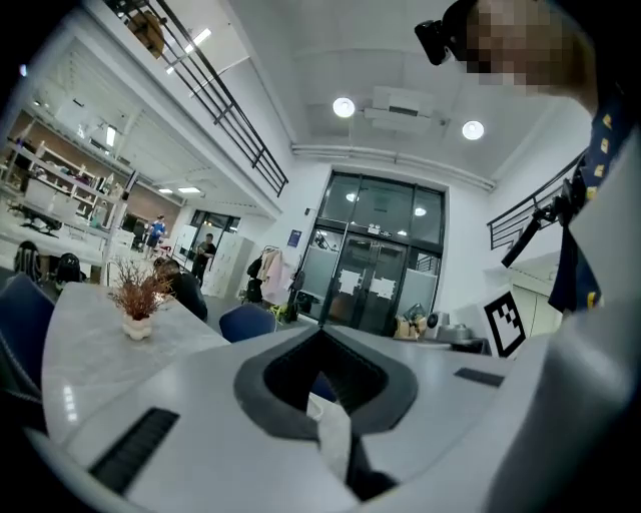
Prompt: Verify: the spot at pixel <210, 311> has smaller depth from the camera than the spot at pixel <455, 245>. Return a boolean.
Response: true

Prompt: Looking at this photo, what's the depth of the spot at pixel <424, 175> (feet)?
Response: 11.5 ft

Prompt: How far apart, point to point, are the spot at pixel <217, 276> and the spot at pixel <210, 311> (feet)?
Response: 6.0 ft

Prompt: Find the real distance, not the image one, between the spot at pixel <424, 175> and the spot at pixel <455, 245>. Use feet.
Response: 6.9 ft

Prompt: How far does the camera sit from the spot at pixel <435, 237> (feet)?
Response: 11.4 ft

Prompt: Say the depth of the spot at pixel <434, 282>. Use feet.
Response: 10.7 ft

